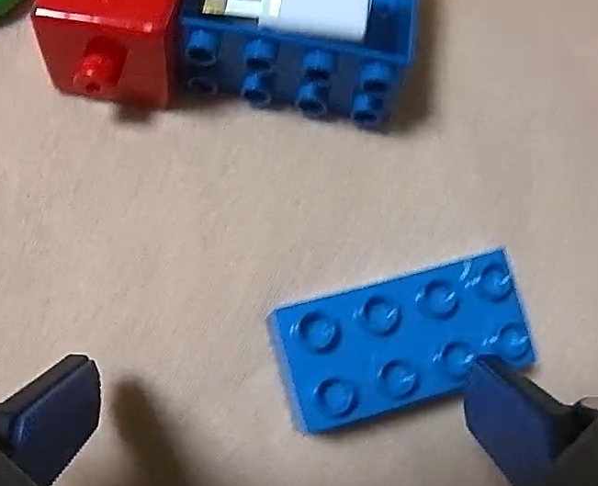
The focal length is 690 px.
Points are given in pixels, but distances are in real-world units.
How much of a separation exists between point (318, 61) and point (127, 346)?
0.289 ft

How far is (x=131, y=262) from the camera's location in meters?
0.176

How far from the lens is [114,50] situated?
168mm

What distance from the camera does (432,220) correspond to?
0.634 feet

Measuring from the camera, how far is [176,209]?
183 mm

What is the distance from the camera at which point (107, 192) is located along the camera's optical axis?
18.2cm

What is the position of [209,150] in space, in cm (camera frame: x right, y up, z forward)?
(-2.5, 2.6, 19.0)

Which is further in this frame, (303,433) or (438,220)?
(438,220)

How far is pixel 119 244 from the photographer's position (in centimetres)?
17.7

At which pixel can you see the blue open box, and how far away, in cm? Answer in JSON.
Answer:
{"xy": [285, 64], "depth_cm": 18.0}

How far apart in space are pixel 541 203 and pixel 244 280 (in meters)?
0.094

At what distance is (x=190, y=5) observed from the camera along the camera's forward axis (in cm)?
17.3

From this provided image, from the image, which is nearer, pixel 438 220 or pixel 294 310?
pixel 294 310

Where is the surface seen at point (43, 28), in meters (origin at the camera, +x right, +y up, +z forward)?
(-0.066, 0.055, 0.163)

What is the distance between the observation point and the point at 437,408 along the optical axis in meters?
0.175

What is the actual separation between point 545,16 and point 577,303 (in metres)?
0.110

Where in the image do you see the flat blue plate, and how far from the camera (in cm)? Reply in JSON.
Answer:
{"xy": [400, 333], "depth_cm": 17.3}

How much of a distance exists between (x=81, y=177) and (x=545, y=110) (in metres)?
0.148
